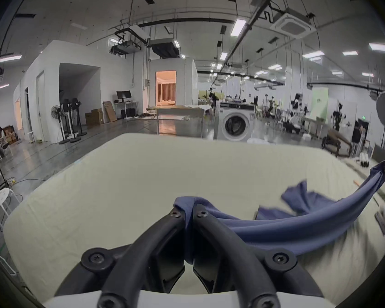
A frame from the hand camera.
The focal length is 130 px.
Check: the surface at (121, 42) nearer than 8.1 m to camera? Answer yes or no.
Yes.

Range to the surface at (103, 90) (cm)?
402 cm.

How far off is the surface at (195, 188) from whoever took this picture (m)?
0.46 m.

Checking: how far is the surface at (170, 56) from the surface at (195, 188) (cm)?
718 cm.

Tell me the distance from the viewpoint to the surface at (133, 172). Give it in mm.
521 mm.

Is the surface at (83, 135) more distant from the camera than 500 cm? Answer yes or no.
No.

